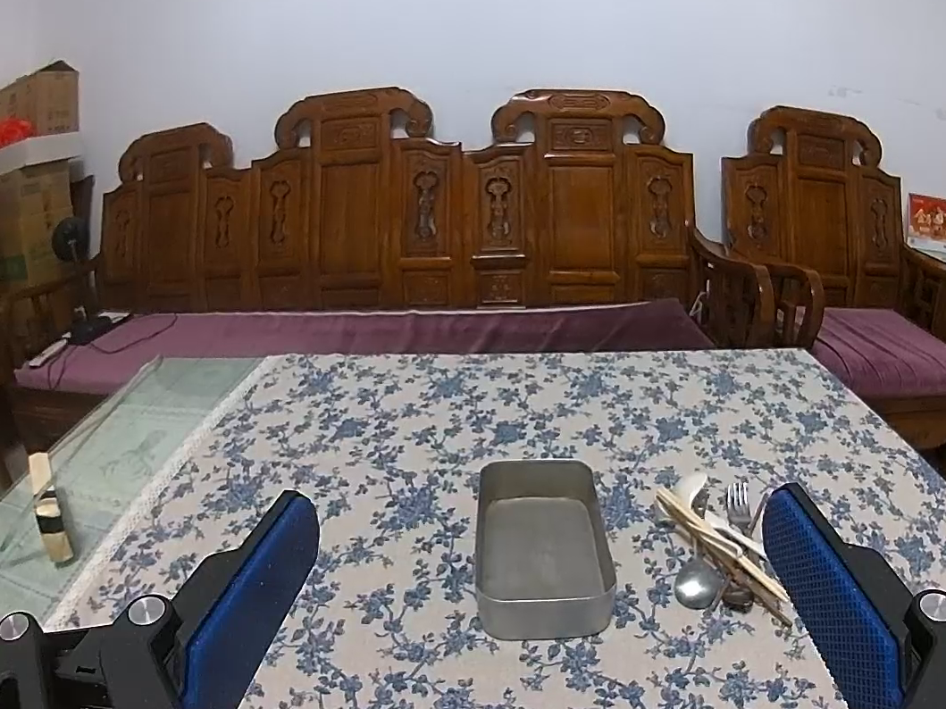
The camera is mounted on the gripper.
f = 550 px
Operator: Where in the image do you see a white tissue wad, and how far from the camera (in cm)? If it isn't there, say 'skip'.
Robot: skip
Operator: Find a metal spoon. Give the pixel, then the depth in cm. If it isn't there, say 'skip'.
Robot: [696, 586], 48.5 cm
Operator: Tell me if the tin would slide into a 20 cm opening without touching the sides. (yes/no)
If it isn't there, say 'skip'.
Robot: Yes.
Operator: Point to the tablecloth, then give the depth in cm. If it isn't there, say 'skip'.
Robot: [381, 446], 72.0 cm
